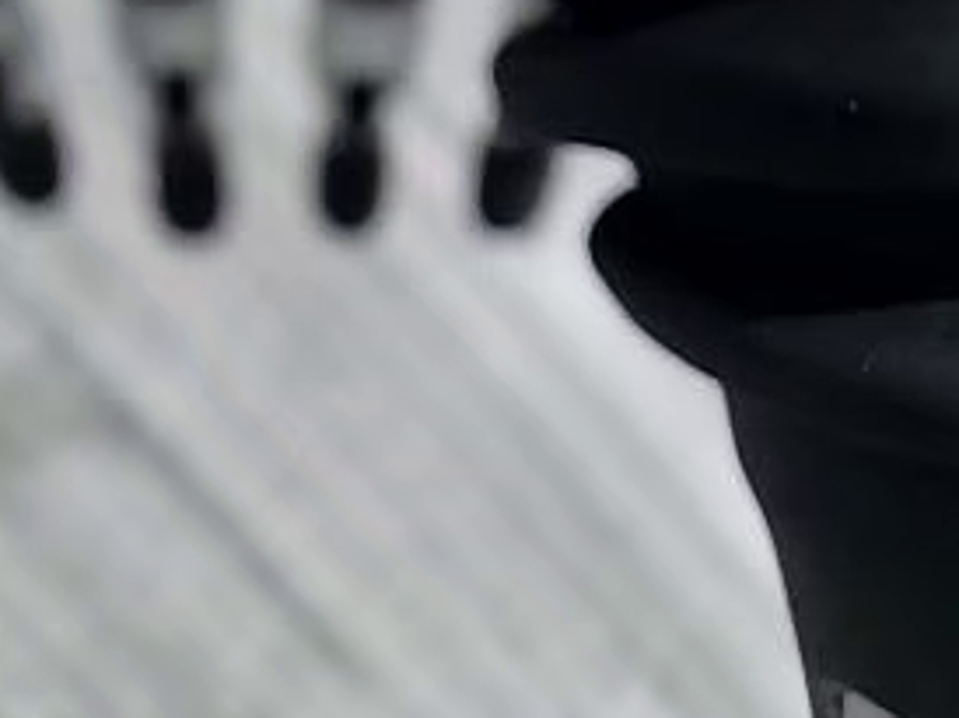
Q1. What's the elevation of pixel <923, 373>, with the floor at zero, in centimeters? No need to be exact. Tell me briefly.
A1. It's 24 cm up.

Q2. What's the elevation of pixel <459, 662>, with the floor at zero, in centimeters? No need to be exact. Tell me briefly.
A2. It's 0 cm up.

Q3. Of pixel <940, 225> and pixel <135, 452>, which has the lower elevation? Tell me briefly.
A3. It's pixel <135, 452>.

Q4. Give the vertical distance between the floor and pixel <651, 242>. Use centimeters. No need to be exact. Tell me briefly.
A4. Its height is 22 cm.

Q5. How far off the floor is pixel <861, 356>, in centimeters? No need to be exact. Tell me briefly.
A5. It's 23 cm up.

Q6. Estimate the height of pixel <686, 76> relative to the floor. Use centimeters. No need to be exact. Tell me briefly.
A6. It's 23 cm up.

